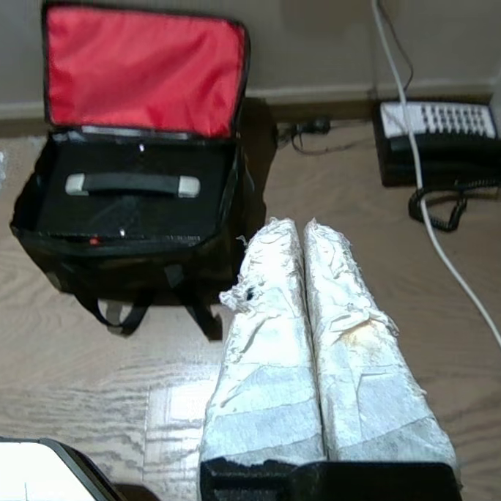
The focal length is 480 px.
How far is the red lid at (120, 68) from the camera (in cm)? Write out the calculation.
Actual size ≈ 30.8 cm
Endpoints: (47, 63), (245, 79)
Size in the image = √((245 − 47)² + (79 − 63)²) = 199 px
Distance from the camera = focal length × actual size / size in the image = 480 × 30.8 / 199 = 74.3 cm
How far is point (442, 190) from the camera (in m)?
0.803
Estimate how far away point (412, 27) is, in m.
0.742
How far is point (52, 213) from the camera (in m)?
0.678
